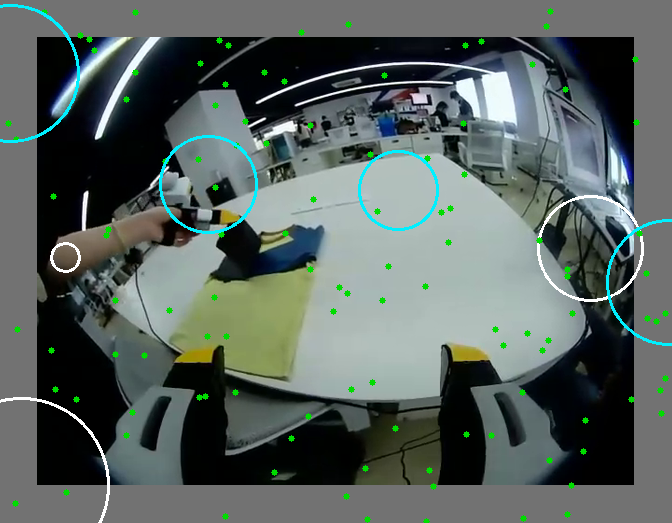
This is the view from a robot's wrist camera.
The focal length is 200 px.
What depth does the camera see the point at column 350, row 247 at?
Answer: The depth is 0.447 metres.
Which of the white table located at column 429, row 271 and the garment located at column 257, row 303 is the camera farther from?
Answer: It would be the garment.
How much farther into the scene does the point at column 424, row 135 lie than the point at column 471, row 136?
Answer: That's about 0.520 metres.
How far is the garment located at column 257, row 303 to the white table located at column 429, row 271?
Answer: Somewhere around 0.342 metres.
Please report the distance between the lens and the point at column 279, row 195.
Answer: The camera is 0.988 metres from the point at column 279, row 195.
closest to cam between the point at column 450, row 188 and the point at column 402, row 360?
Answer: The point at column 402, row 360, it seems.
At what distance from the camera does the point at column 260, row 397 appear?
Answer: Depth: 0.242 metres.
